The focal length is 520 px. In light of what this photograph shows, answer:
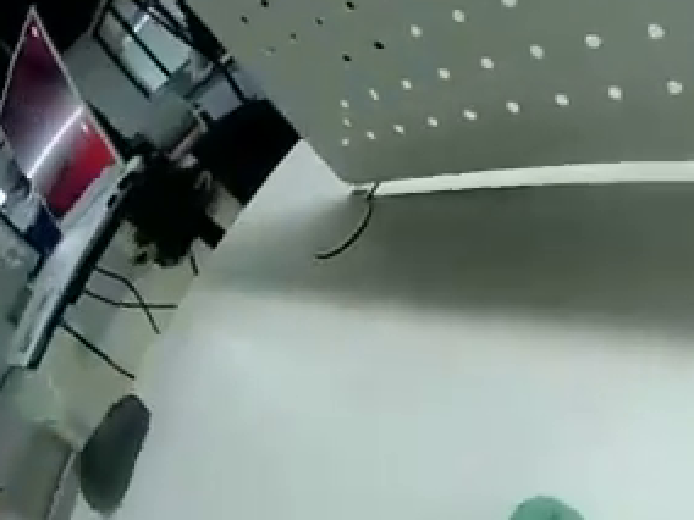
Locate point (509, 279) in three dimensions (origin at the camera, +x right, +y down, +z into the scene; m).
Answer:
(0.073, 0.008, 0.224)

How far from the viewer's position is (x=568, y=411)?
163mm

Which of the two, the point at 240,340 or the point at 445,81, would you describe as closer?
the point at 445,81

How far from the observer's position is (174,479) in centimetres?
31.3

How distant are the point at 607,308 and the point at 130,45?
6.53 metres

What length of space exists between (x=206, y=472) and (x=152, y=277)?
150.41 inches

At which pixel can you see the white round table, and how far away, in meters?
(477,394), 0.195 meters

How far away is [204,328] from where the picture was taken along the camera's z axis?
0.42m

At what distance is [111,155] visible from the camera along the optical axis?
1.840 feet

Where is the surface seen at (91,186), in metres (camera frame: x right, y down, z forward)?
(-0.354, -0.103, 0.640)

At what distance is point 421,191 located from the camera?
0.32m

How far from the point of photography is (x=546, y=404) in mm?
171

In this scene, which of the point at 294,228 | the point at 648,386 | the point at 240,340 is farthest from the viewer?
the point at 294,228

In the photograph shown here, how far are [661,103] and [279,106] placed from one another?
0.24 m

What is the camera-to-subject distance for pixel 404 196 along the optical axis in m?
0.34

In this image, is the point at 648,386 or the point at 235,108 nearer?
the point at 648,386

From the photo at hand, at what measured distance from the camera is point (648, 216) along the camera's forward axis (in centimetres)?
19.2

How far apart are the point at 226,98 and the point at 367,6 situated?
2.77 meters
